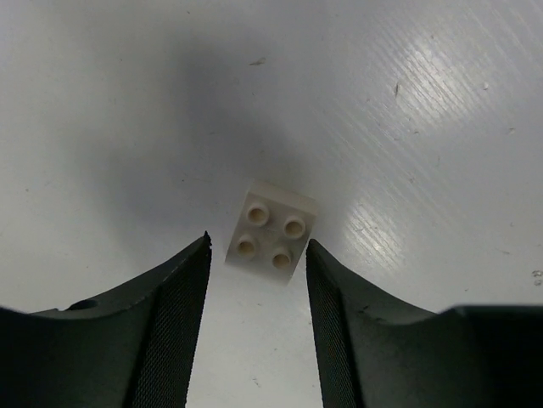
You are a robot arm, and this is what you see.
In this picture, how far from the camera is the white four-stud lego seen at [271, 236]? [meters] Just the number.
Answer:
0.143
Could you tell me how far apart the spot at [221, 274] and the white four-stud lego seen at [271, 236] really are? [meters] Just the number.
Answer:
0.047
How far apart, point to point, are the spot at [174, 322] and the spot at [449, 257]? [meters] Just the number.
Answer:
0.129
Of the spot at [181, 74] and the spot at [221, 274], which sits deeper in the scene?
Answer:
spot at [221, 274]
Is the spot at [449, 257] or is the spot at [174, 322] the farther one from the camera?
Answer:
spot at [449, 257]
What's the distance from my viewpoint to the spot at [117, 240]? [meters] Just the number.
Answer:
0.173
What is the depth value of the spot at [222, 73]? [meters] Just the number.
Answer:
0.139
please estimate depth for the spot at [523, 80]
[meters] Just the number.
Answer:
0.128
